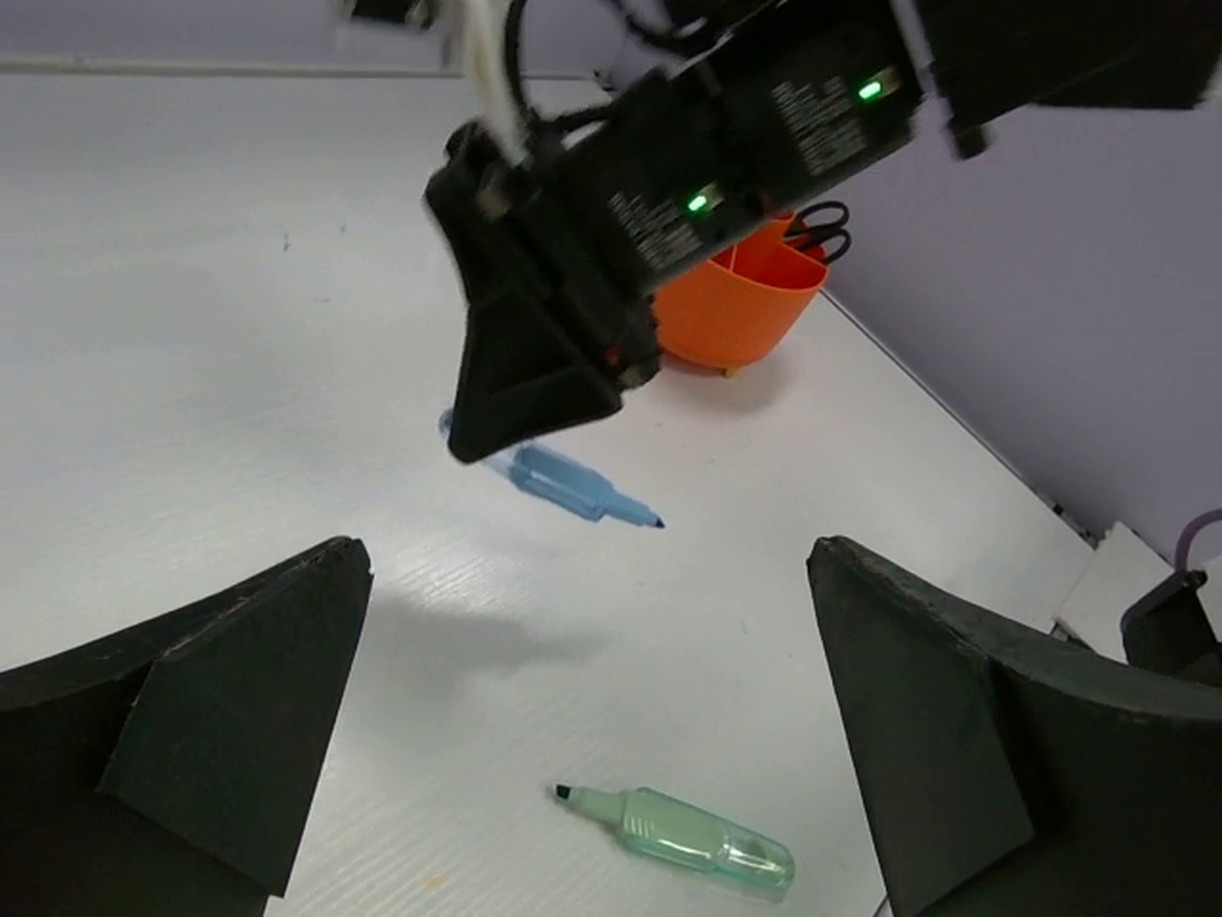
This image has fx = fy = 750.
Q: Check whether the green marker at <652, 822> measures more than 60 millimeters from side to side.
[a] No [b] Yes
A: [a] No
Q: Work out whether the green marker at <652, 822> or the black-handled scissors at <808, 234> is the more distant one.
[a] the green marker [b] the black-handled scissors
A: [b] the black-handled scissors
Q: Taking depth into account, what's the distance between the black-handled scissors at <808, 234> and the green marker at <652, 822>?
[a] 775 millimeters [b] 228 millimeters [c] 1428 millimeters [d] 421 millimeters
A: [d] 421 millimeters
